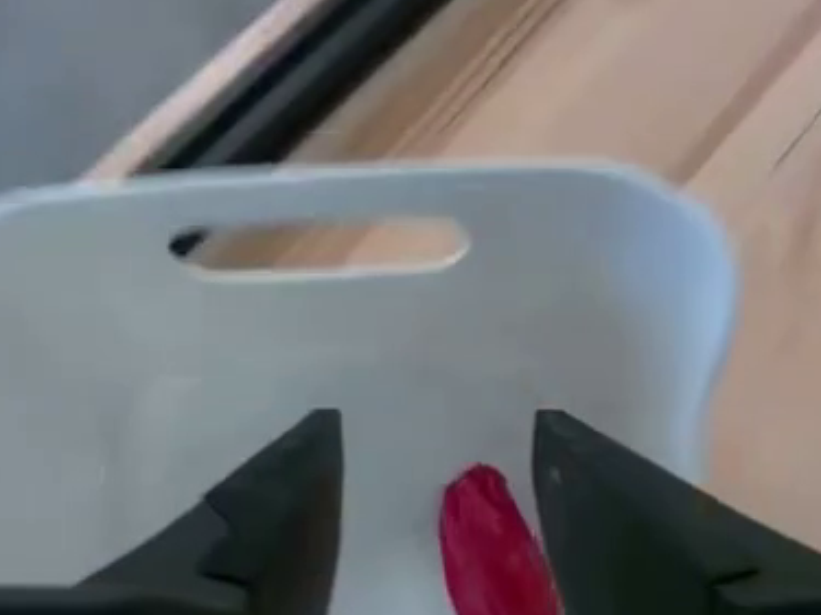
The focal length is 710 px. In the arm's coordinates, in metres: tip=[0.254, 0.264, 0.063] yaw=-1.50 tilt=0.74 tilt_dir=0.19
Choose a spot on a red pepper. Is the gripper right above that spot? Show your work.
Red pepper: pixel (498, 561)
Going straight down, the gripper lands at: (455, 504)
Offset right in the picture ≈ 0.009 m
Offset up in the picture ≈ -0.014 m
Picture right, in the arm's axes = (cos(yaw), sin(yaw)) = (cos(-1.50), sin(-1.50)) = (0.071, -0.997)
Picture up, in the arm's axes = (-sin(yaw), cos(yaw)) = (0.997, 0.071)
Move = offset right × picture right + offset up × picture up = 0.009 × (0.071, -0.997) + (-0.014) × (0.997, 0.071) = (-0.013, -0.010) m
Target = tip + move = (0.254, 0.264) + (-0.013, -0.010) = (0.241, 0.254) m
Length of the move = √((-0.013)² + (-0.010)²) = 0.016 m
Lined up (within 0.02 m)? 0.016 < 0.02, so yes
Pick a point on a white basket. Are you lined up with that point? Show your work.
White basket: pixel (73, 392)
Going straight down, the gripper lands at: (455, 504)
Offset right in the picture ≈ -0.087 m
Offset up in the picture ≈ 0.023 m
Picture right, in the arm's axes = (cos(yaw), sin(yaw)) = (cos(-1.50), sin(-1.50)) = (0.071, -0.997)
Picture up, in the arm's axes = (-sin(yaw), cos(yaw)) = (0.997, 0.071)
Move = offset right × picture right + offset up × picture up = -0.087 × (0.071, -0.997) + 0.023 × (0.997, 0.071) = (0.017, 0.088) m
Target = tip + move = (0.254, 0.264) + (0.017, 0.088) = (0.271, 0.352) m
Length of the move = √(0.017² + 0.088²) = 0.090 m
Lined up (within 0.02 m)? 0.090 ≥ 0.02, so no
